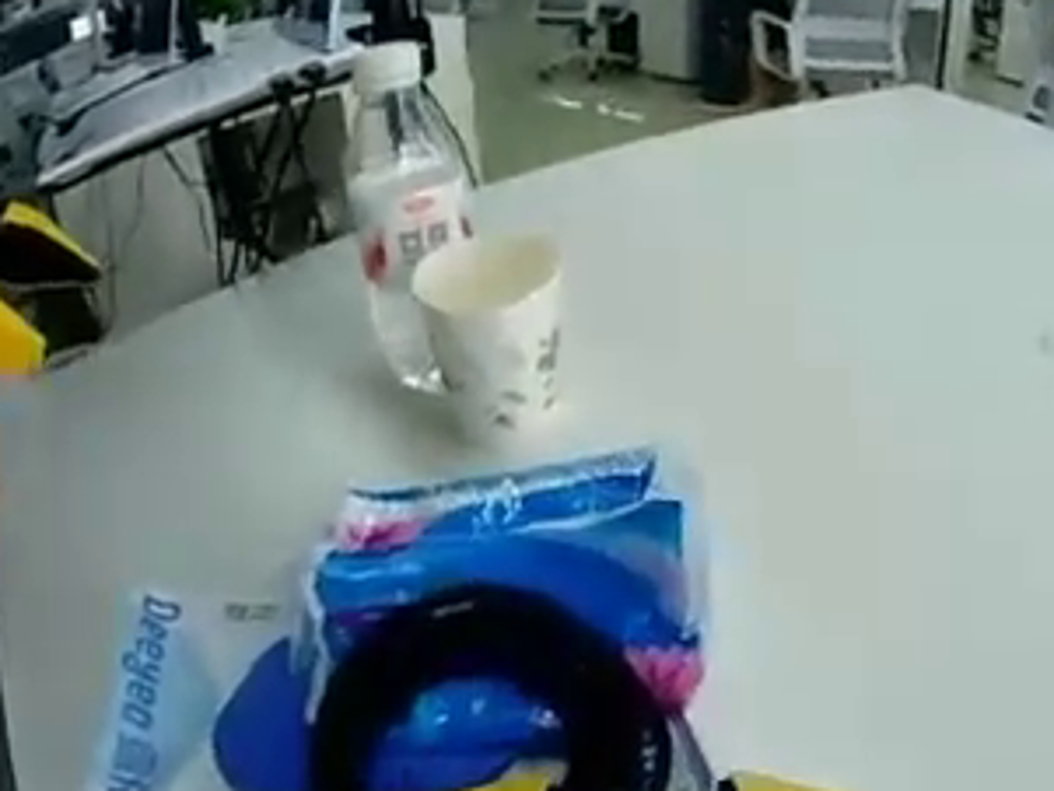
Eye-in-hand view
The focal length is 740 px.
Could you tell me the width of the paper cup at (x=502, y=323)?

The paper cup at (x=502, y=323): about 55 mm.

